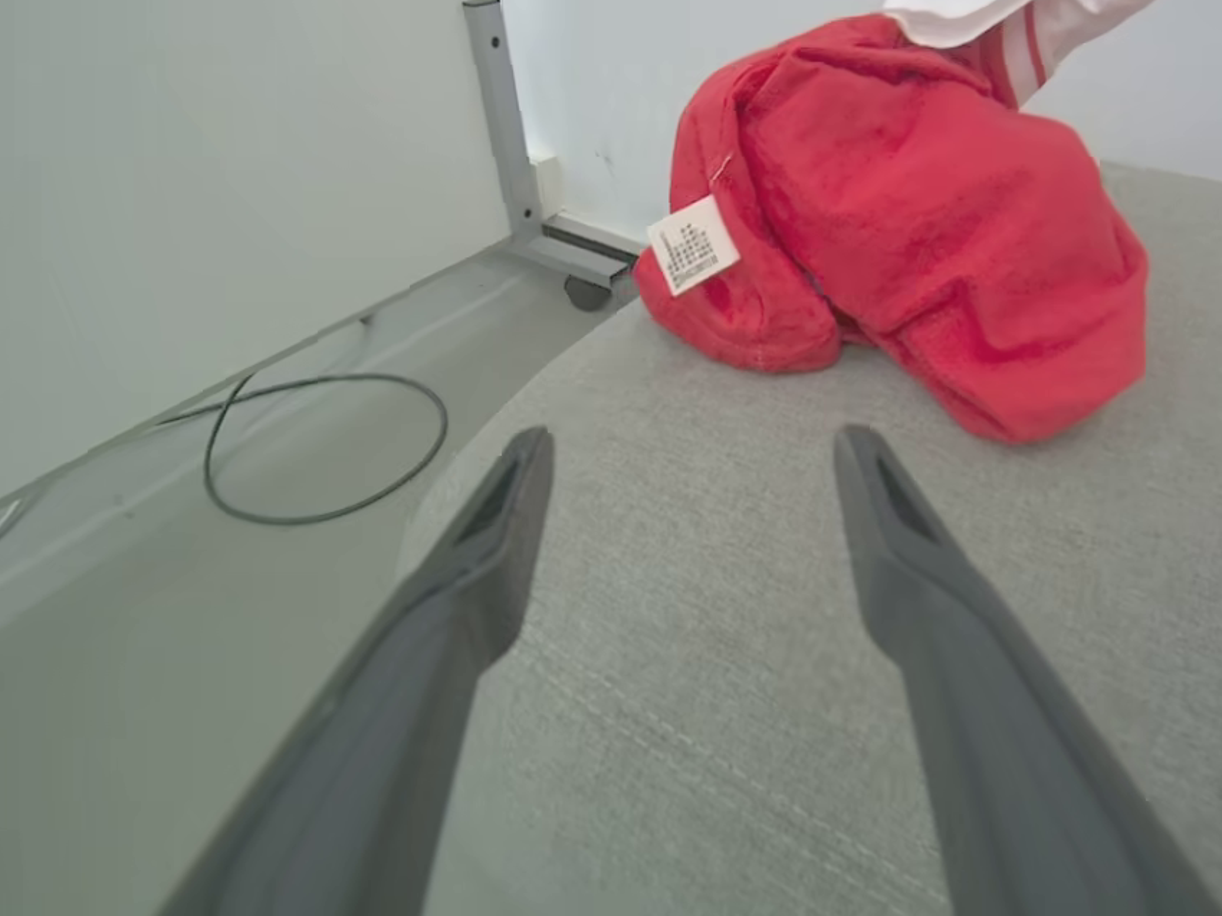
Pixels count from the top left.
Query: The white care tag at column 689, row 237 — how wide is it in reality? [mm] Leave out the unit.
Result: 30
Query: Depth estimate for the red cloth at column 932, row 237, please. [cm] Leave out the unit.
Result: 24.7
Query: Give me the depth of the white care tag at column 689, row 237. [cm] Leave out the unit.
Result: 25.8
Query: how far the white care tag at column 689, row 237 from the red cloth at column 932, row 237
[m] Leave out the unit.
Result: 0.087
